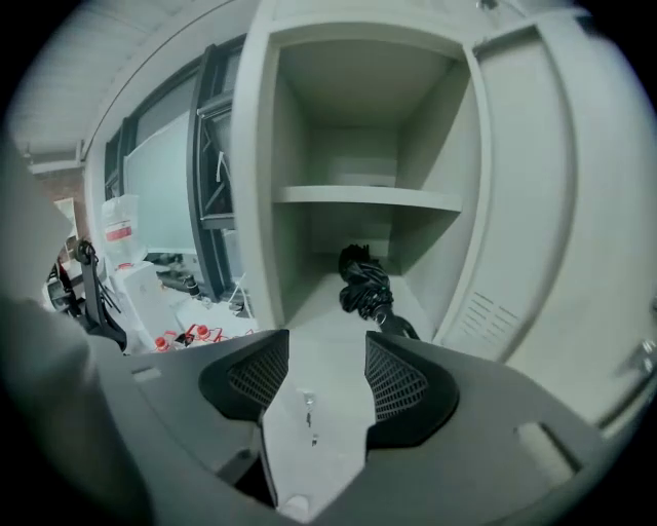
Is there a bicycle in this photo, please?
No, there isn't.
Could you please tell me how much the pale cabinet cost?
Sorry, the photo can't show its price.
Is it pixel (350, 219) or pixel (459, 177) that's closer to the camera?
pixel (459, 177)
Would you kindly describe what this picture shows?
A gripper with two dark, textured fingertips faces an open pale locker with a shelf and a bundled black item inside, while windows and some red-and-white items are visible to the left.
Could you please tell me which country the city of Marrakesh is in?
Marrakesh is in Morocco.
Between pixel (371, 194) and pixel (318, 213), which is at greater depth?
pixel (318, 213)
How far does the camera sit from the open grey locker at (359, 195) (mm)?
186
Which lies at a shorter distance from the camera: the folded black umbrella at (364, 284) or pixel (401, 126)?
folded black umbrella at (364, 284)
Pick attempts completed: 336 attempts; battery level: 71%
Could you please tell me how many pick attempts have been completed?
336 attempts.
